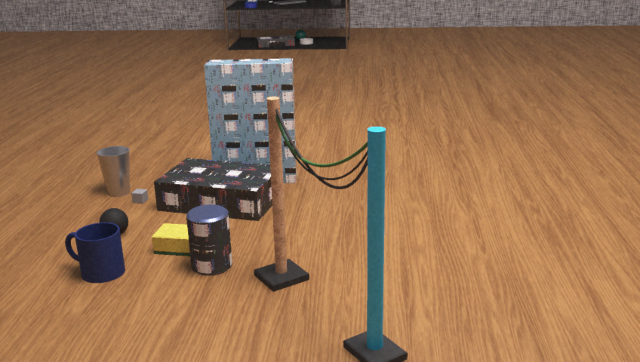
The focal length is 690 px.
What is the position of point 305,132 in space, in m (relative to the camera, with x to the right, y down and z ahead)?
(-0.043, -0.142, 2.026)

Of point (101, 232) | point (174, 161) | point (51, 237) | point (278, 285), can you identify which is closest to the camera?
point (278, 285)

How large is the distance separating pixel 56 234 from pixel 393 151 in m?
0.87

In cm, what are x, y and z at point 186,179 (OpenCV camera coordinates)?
(-28.7, -0.4, 149.6)

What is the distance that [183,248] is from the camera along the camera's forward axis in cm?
130.2

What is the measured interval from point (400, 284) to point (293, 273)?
0.18 meters

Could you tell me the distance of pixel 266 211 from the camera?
1492mm

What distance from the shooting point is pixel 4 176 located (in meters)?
1.73

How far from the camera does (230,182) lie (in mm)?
1473

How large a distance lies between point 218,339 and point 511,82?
1825mm

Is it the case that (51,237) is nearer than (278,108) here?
No

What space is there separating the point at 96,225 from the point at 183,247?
0.16 metres

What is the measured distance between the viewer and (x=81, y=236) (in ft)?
4.06

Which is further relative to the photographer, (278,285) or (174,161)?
(174,161)

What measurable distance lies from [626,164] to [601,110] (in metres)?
0.51

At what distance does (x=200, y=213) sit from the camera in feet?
4.01

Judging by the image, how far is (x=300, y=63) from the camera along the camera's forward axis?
294.3 centimetres

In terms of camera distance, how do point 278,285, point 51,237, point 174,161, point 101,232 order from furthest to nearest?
point 174,161 → point 51,237 → point 101,232 → point 278,285

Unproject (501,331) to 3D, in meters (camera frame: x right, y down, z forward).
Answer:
(0.276, 0.229, 1.054)

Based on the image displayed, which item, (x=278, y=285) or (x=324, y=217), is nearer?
(x=278, y=285)

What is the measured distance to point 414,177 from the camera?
166.6cm

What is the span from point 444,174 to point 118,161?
76.3 cm

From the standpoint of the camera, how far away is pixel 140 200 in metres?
1.55
